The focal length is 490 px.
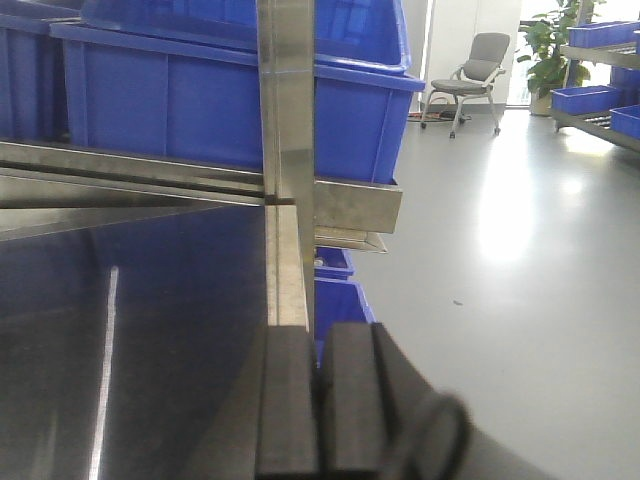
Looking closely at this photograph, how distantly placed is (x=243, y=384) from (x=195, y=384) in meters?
0.239

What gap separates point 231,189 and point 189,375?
36.4 cm

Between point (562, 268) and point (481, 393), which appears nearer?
point (481, 393)

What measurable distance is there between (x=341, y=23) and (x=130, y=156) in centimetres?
52.9

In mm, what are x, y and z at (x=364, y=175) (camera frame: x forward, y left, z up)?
(705, -68, 68)

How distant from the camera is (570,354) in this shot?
1.624 meters

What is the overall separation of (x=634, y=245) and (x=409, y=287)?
120.3 centimetres

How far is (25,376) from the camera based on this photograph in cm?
32.0

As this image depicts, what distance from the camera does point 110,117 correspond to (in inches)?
25.24

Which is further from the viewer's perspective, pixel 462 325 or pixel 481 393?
pixel 462 325

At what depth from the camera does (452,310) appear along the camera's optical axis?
187.0cm

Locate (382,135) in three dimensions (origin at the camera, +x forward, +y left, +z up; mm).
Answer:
(684, -91, 121)

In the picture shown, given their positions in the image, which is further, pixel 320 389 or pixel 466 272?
pixel 466 272

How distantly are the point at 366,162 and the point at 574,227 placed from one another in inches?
89.66

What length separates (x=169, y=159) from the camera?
2.140 feet

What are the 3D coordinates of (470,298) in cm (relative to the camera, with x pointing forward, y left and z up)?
(195.2, -60.5, -29.8)

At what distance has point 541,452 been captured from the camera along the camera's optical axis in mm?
1255

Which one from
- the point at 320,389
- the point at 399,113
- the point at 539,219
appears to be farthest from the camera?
the point at 539,219

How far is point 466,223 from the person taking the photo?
264.6cm

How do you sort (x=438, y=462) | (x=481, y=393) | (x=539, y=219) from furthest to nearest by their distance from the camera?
(x=539, y=219), (x=481, y=393), (x=438, y=462)

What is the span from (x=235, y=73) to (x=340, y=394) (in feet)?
1.956

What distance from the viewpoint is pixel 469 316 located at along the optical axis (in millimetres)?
1833

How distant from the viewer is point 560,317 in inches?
71.68
